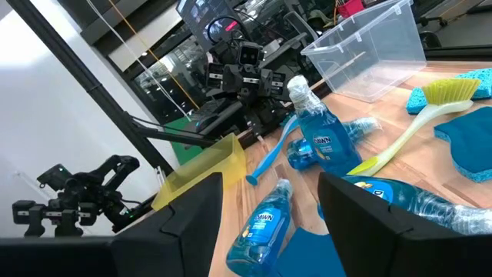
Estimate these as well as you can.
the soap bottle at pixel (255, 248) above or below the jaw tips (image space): below
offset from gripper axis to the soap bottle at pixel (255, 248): left 0.01 m and down 0.18 m
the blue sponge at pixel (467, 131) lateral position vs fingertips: right 0.25 m
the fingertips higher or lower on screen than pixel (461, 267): higher
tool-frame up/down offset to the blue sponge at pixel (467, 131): down 0.04 m
